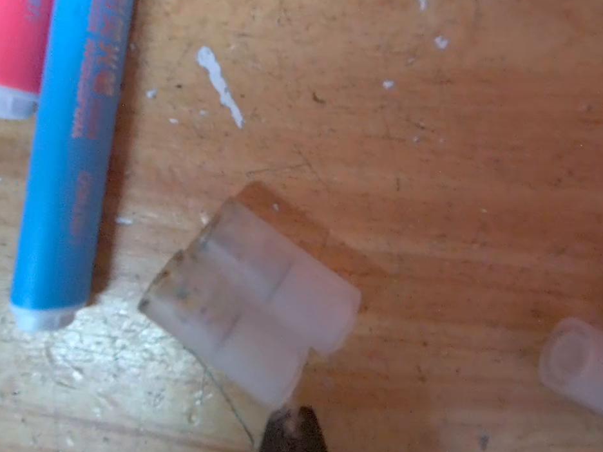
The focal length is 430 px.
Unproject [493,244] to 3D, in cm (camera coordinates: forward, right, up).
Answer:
(10.2, 4.4, -0.4)

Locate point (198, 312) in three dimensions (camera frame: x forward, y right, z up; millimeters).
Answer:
(91, -21, -16)

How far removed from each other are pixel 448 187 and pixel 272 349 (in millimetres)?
52

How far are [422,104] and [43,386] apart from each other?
0.11 metres

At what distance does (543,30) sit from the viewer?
0.314ft

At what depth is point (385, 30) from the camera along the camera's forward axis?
0.315 ft

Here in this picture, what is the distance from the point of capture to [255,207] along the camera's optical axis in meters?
0.10

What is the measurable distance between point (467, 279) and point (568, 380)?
0.089ft

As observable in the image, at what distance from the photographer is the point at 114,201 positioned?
101 mm

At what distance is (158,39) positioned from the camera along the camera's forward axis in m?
0.10

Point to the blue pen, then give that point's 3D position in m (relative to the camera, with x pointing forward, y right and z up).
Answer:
[83,78], at (0.085, -0.044, 0.028)

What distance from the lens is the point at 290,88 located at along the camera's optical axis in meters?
0.10

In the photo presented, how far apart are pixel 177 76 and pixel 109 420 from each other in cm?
7.9

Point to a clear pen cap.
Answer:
[254, 304]

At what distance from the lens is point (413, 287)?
10.3cm

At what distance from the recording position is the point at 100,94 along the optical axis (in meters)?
0.09

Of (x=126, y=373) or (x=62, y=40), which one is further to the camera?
(x=126, y=373)
